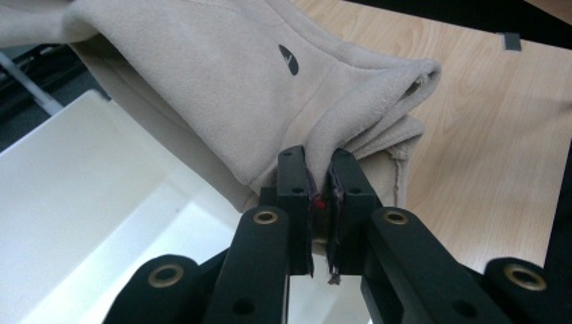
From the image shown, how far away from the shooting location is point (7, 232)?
24.4 cm

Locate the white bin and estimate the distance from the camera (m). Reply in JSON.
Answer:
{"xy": [87, 196], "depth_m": 0.290}

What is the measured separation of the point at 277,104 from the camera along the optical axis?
0.143m

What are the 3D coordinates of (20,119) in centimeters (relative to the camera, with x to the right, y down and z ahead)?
(-129.8, -21.0, 142.2)

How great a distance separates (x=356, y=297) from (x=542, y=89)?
382 millimetres

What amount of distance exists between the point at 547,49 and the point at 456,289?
56.2cm

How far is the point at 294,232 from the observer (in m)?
0.080

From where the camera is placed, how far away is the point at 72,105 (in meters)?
0.243

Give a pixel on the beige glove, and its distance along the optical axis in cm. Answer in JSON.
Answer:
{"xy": [223, 87], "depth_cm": 12.7}

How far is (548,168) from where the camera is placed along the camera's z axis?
32.7 centimetres

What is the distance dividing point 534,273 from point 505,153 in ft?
1.176

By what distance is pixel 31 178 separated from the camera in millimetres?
242

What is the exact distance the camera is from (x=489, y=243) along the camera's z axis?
11.28 inches

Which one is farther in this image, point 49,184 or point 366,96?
point 49,184

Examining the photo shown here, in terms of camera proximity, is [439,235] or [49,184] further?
[439,235]

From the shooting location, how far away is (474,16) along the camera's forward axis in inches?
20.34

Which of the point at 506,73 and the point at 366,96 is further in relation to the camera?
the point at 506,73

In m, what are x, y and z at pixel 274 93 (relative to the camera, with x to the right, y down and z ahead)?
(-0.006, -0.034, 0.145)
